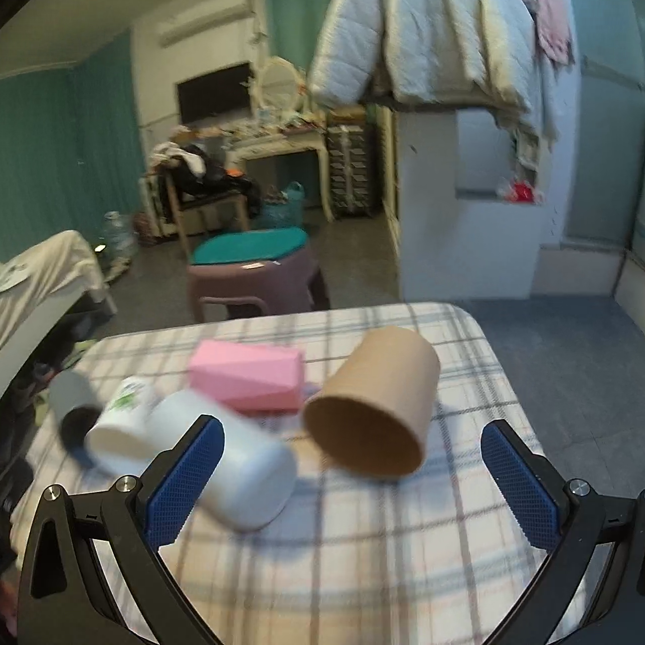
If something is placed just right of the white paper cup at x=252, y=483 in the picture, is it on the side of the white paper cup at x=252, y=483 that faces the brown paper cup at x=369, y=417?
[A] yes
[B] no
[A]
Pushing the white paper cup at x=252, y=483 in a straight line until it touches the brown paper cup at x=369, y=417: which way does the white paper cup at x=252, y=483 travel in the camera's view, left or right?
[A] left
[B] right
[B]
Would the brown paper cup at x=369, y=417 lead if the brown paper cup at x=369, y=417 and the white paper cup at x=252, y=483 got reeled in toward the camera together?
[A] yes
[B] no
[B]
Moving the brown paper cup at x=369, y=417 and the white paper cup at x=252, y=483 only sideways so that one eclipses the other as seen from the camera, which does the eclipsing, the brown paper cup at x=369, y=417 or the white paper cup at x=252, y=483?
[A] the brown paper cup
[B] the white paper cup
[B]
